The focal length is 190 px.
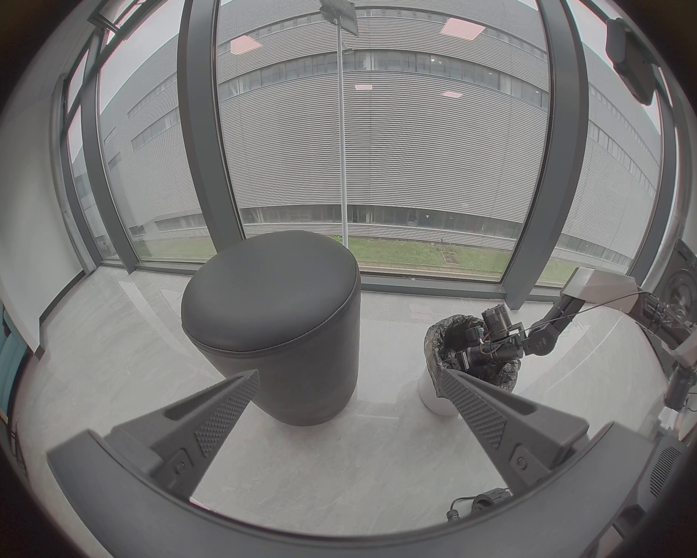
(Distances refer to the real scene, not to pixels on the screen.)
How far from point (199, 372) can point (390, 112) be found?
1188 millimetres

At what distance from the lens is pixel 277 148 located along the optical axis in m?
0.66

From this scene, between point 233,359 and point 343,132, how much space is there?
0.77 m

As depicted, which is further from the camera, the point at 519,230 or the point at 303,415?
the point at 519,230

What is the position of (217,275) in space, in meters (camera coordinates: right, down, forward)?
(-0.219, -0.006, 0.279)

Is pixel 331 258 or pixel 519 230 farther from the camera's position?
pixel 519 230

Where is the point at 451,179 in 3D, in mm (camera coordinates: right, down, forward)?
(404, -391, 640)

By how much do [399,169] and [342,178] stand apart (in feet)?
0.74

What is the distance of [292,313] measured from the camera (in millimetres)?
219

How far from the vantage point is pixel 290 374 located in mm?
230

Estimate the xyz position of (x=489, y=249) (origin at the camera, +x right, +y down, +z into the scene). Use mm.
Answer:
(670, -142, 774)

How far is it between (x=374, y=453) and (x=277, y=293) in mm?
499

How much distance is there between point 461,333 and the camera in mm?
467

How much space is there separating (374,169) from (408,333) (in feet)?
2.15

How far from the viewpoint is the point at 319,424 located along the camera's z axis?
0.46 m

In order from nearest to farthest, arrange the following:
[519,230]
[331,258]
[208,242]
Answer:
[331,258] → [519,230] → [208,242]

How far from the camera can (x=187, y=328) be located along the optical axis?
0.667 ft

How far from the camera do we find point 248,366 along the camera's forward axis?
0.657 ft

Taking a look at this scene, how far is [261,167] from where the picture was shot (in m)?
0.71

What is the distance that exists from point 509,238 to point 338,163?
843mm

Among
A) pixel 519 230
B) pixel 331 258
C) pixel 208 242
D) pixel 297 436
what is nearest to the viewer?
pixel 331 258

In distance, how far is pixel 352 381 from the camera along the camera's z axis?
42.4 cm

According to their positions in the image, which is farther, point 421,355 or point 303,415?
point 421,355
